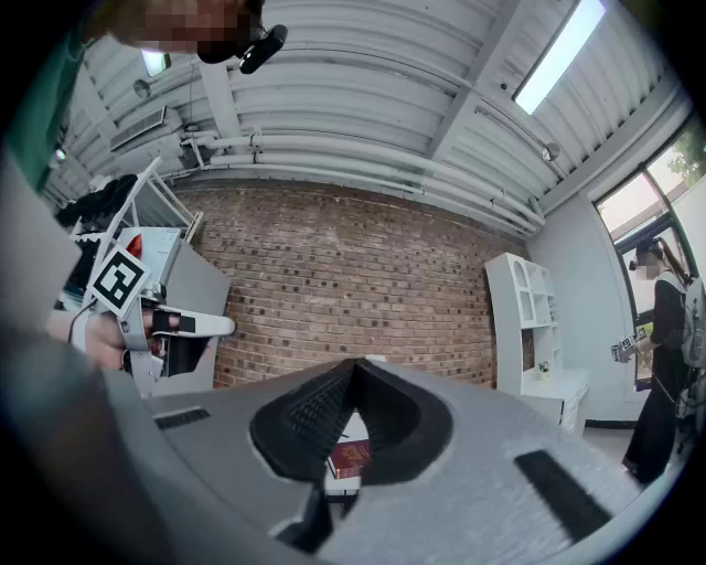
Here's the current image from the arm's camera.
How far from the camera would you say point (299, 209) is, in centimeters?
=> 130.4 cm
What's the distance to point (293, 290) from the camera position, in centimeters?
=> 107.0 cm
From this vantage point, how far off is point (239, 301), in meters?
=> 0.977 m
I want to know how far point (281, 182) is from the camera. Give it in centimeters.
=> 138.4 cm
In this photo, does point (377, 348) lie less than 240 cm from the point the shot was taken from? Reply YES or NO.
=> YES
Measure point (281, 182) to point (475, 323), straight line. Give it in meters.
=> 2.175 m
